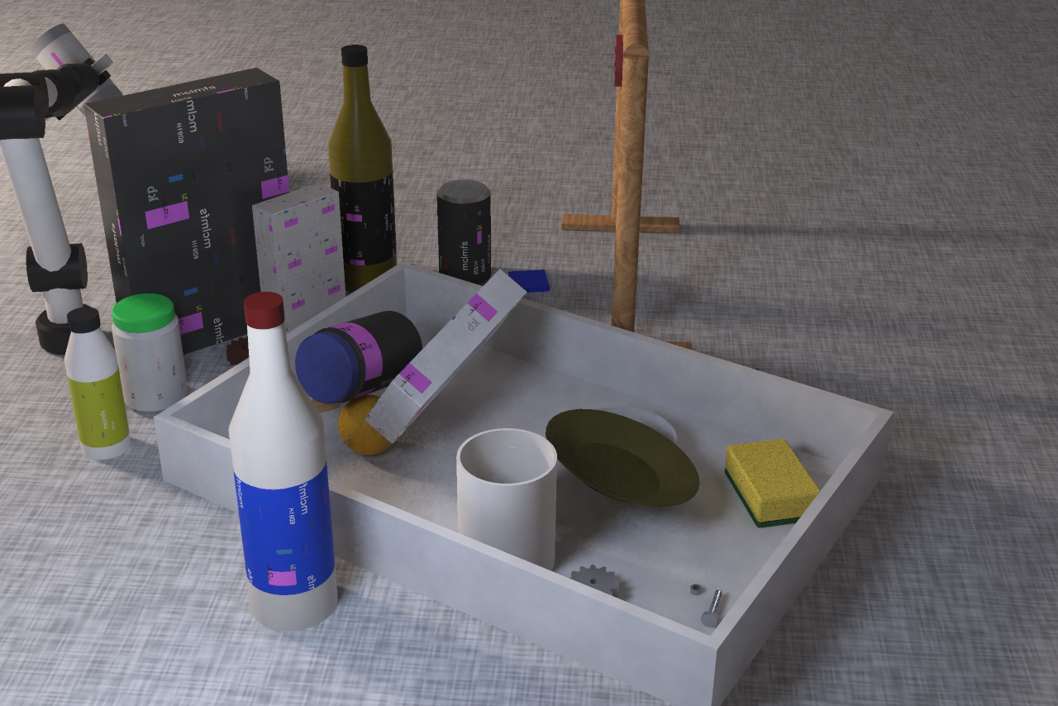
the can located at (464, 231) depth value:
1.7 meters
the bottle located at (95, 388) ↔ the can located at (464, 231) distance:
0.5 meters
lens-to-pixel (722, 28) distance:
2.7 meters
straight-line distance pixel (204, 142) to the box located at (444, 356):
0.4 meters
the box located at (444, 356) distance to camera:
1.3 meters
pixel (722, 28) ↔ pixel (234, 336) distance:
1.4 meters
